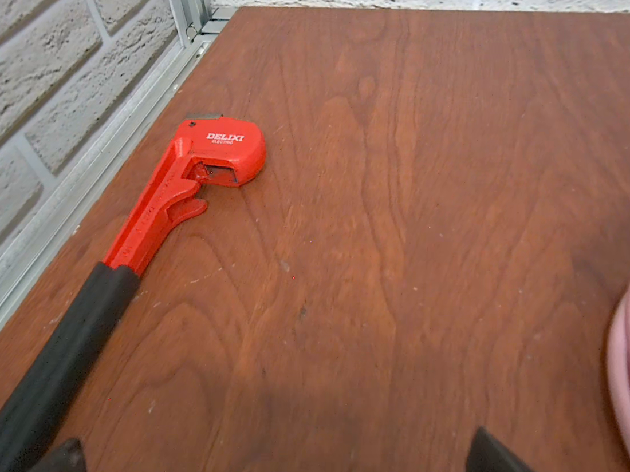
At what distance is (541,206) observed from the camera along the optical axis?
0.711 ft

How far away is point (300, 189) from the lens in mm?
230

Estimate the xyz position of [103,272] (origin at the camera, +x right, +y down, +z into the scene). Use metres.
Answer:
(-0.105, 0.017, 0.181)

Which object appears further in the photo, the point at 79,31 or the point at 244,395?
the point at 79,31

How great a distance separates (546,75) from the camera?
29.0 cm

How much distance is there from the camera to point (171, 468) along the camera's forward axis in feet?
0.47

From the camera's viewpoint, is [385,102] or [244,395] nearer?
[244,395]

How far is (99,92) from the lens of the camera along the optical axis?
0.33 metres

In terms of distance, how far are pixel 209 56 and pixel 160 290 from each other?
226mm

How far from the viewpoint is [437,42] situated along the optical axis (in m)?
0.33

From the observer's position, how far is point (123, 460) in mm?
145

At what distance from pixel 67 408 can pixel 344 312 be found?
0.13 m

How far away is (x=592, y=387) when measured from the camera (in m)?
0.16

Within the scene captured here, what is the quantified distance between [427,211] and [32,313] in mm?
213

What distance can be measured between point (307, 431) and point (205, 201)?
0.13 m

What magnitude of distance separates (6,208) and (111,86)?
0.473ft

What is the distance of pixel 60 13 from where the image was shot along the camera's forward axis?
10.92 inches

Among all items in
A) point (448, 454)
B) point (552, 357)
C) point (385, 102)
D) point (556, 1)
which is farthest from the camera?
point (556, 1)

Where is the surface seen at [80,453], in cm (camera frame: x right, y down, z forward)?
(-5.5, 4.8, 8.6)

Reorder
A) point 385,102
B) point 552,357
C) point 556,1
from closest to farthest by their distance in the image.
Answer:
point 552,357 < point 385,102 < point 556,1

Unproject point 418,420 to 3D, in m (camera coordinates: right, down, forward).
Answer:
(0.039, 0.066, 0.154)

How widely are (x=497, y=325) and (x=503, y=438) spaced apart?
0.143ft

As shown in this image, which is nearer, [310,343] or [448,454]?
[448,454]
